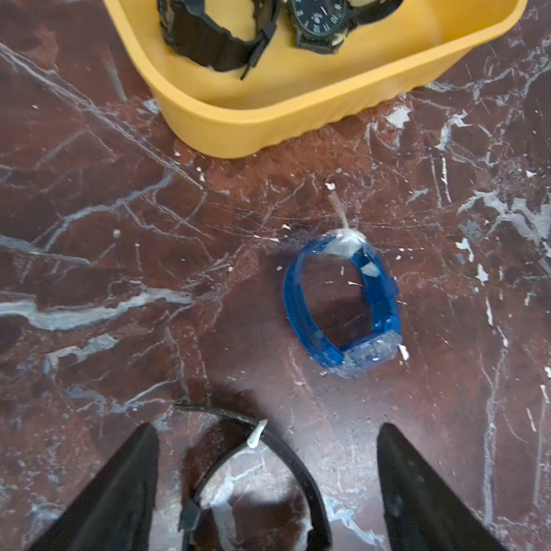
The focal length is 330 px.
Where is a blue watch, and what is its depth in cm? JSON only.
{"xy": [346, 361], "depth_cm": 17.1}
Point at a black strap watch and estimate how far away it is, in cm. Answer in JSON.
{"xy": [193, 33], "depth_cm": 18.1}
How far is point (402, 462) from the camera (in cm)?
7.8
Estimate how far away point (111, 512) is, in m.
0.067
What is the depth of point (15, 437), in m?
0.165
